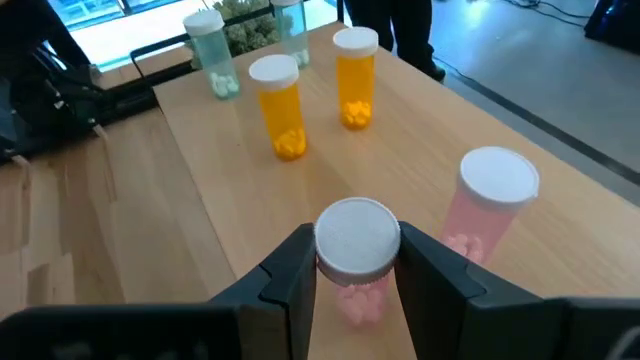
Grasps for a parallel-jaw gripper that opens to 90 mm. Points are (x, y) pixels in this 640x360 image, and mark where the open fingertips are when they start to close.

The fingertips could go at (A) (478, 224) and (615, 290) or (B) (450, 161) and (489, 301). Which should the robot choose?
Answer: B

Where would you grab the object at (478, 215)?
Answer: [[422, 196], [537, 247]]

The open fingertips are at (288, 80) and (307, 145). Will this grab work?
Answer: Yes

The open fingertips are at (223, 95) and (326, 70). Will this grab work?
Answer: No

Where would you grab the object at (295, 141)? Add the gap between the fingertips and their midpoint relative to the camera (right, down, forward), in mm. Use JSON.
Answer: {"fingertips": [[244, 120], [322, 104]], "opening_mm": 48, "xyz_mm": [-26, -41, 194]}

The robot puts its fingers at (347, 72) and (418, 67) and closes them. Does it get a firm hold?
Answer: No

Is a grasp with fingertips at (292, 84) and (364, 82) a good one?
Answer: No

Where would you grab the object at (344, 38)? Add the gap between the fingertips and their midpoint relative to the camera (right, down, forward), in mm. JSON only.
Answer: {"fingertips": [[320, 84], [394, 81]], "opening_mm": 47, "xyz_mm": [20, -63, 208]}

